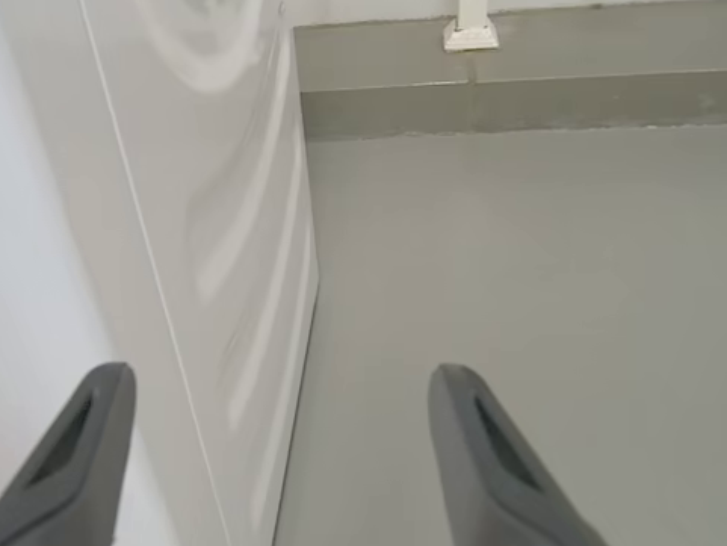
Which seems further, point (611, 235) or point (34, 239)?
point (611, 235)

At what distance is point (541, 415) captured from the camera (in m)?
0.655

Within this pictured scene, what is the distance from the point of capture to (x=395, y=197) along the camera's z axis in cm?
95.9

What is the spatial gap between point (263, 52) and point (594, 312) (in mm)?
425

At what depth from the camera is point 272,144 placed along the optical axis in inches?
21.88

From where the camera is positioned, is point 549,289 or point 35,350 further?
point 549,289

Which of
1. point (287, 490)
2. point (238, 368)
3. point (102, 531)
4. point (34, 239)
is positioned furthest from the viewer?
point (287, 490)

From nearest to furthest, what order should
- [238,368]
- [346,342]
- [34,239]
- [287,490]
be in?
[34,239] → [238,368] → [287,490] → [346,342]

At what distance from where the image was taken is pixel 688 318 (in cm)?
74.8

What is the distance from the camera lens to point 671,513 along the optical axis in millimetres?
570

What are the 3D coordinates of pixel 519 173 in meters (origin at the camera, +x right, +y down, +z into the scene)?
(0.193, -0.125, 0.993)

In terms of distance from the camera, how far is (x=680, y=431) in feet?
2.082

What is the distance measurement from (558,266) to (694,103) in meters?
0.373

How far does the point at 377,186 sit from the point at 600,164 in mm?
282

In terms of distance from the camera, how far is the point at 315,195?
3.178 feet

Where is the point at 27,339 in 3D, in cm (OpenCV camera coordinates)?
(-11.8, 2.3, 24.6)

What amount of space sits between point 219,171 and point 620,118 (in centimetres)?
79.6

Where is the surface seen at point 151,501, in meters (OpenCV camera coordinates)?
(-0.090, 0.097, 0.300)

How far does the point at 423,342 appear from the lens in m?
0.736

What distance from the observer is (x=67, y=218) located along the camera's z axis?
0.722ft

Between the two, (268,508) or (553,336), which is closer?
(268,508)

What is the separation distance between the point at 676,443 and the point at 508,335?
17.9cm

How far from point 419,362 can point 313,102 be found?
504mm
